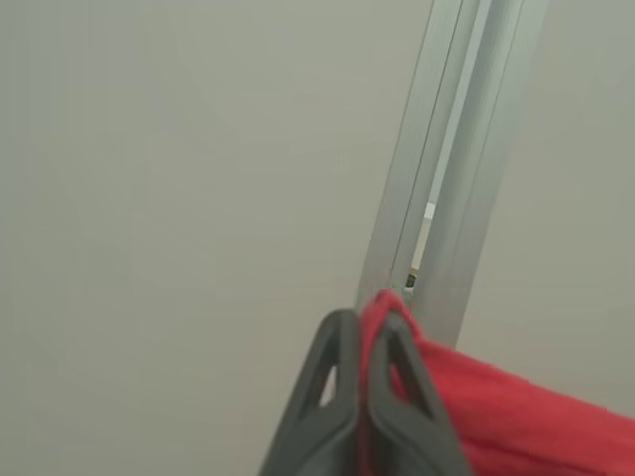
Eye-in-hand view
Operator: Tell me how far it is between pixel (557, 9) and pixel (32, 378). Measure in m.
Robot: about 0.381 m
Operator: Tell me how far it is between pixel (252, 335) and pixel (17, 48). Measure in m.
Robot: about 0.195 m
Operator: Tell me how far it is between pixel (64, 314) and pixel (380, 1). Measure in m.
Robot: about 0.250 m
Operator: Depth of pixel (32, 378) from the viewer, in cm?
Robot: about 33.0 cm
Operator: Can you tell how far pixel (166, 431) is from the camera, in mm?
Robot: about 344 mm
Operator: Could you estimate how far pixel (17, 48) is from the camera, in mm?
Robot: about 324 mm
